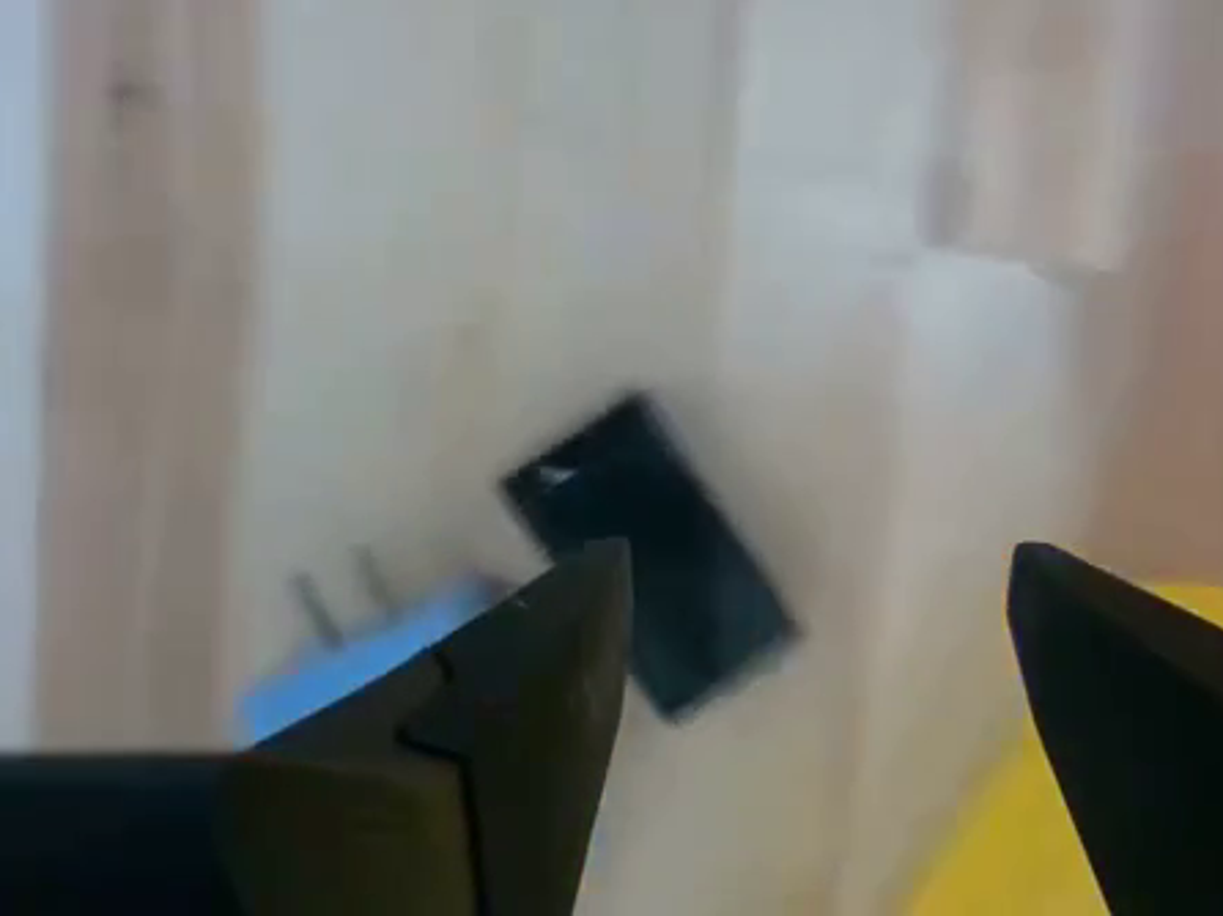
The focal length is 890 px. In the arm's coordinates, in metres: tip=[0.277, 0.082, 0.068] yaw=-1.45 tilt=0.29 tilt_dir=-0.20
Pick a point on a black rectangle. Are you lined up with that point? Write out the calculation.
Black rectangle: pixel (656, 569)
Where the gripper would land: (751, 477)
Gap right in the picture ≈ -0.020 m
Gap up in the picture ≈ -0.016 m
Picture right, in the arm's axes = (cos(yaw), sin(yaw)) = (cos(-1.45), sin(-1.45)) = (0.121, -0.993)
Picture up, in the arm's axes = (-sin(yaw), cos(yaw)) = (0.993, 0.121)
Move = gap right × picture right + gap up × picture up = -0.020 × (0.121, -0.993) + (-0.016) × (0.993, 0.121) = (-0.018, 0.018) m
Goal = tip + move = (0.277, 0.082) + (-0.018, 0.018) = (0.259, 0.100) m
Distance to move = √((-0.018)² + 0.018²) = 0.025 m
Lined up (within 0.02 m)? 0.025 ≥ 0.02, so no
